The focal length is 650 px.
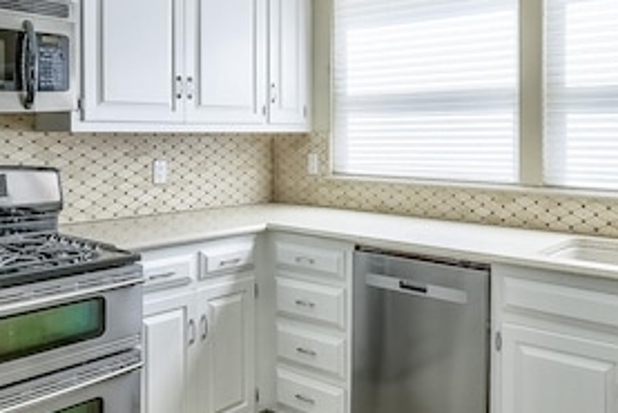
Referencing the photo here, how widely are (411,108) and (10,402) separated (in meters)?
2.08

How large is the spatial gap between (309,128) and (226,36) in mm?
749

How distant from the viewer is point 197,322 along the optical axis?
9.12 feet

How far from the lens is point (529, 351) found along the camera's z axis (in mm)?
2168

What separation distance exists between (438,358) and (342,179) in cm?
131

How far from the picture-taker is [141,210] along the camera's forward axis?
3.21 metres

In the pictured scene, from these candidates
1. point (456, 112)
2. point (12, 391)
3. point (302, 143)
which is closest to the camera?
point (12, 391)

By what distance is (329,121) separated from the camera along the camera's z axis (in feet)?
11.7

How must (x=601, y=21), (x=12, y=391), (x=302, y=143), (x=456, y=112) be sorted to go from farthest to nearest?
(x=302, y=143) → (x=456, y=112) → (x=601, y=21) → (x=12, y=391)

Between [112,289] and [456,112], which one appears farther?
[456,112]

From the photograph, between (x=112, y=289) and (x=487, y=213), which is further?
(x=487, y=213)

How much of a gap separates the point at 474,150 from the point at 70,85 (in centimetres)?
175

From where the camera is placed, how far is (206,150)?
346cm

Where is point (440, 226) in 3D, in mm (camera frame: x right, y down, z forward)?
(605, 83, 2893)

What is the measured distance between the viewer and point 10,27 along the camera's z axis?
92.6 inches

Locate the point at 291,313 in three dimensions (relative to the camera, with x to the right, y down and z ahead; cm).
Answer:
(-6, 46, 297)

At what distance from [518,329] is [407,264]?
0.49 metres

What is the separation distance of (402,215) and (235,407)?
3.80ft

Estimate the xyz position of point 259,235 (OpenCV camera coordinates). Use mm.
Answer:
(-205, 118, 2996)

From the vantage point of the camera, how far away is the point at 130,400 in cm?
240

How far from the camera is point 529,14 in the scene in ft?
8.79

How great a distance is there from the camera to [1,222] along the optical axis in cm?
258

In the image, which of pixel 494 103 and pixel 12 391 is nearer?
pixel 12 391
